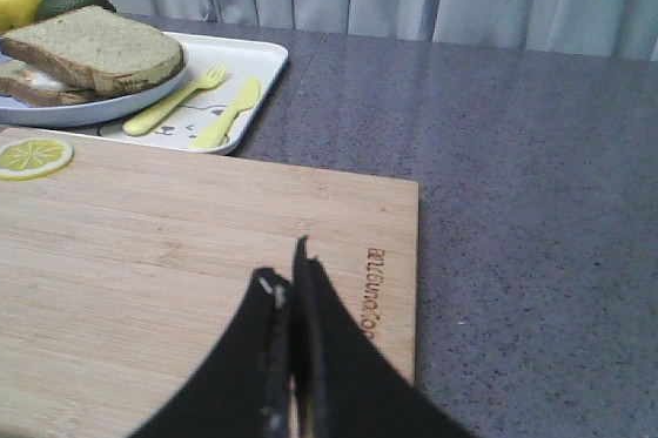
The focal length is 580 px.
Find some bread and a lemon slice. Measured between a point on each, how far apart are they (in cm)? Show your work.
Bread: at (102, 52), depth ≈ 50.7 cm
Lemon slice: at (35, 157), depth ≈ 42.9 cm
Offset in the image plane ≈ 9.5 cm
Depth offset = 50.7 - 42.9 = 7.8 cm
Straight-line distance = √(offset in the image plane² + depth offset²) = √(9.5² + 7.8²) = 12.3 cm
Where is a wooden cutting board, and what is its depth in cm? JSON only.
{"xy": [72, 292], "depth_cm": 31.5}
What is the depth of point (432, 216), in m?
0.41
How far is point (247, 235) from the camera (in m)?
0.36
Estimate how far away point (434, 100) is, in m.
0.58
